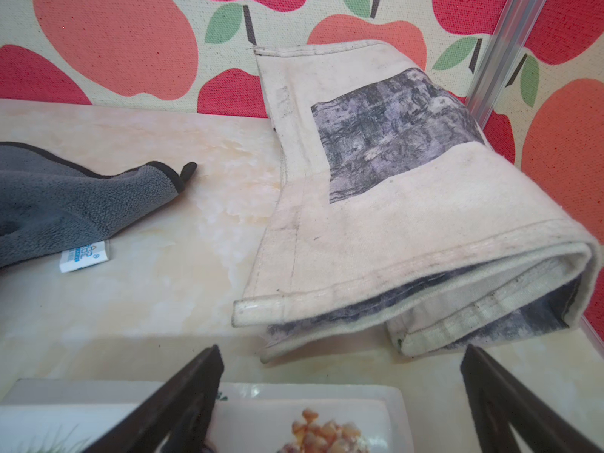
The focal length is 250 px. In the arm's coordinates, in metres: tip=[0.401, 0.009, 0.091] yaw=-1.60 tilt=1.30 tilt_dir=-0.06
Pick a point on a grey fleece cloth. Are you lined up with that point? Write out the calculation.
Grey fleece cloth: at (50, 206)
Where the gripper would land if lowered straight down: (324, 421)
Gap right in the image ≈ -0.221 m
Gap up in the image ≈ 0.112 m
Image right, in the arm's axes = (cos(yaw), sin(yaw)) = (cos(-1.60), sin(-1.60)) = (-0.029, -1.000)
Image up, in the arm's axes = (-sin(yaw), cos(yaw)) = (1.000, -0.029)
Move = gap right × image right + gap up × image up = -0.221 × (-0.029, -1.000) + 0.112 × (1.000, -0.029) = (0.118, 0.218) m
Target = tip + move = (0.401, 0.009) + (0.118, 0.218) = (0.519, 0.227) m
Length of the move = √(0.118² + 0.218²) = 0.248 m
Lined up (within 0.02 m)? 0.248 ≥ 0.02, so no
